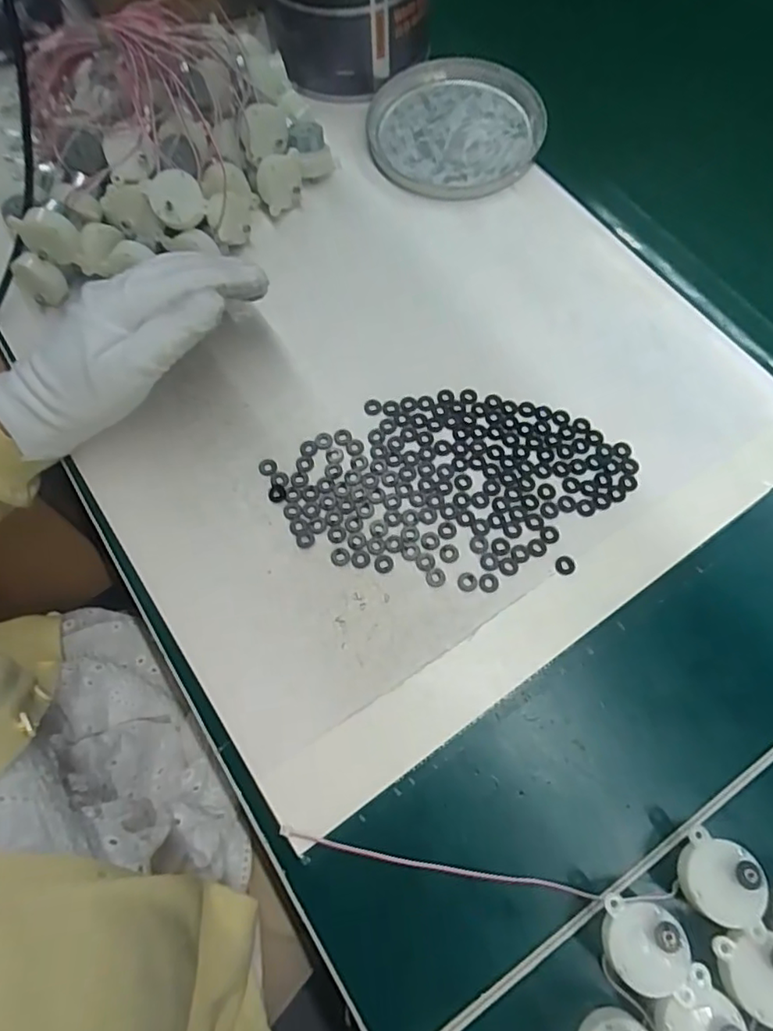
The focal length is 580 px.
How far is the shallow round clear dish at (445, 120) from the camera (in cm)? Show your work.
Opposite edges: (365, 126), (547, 126)
True size ≈ 14.1 cm
Apparent size = 547 - 365 = 182 px
Depth = focal length · true size / apparent size = 580 · 14.1 / 182 = 44.9 cm
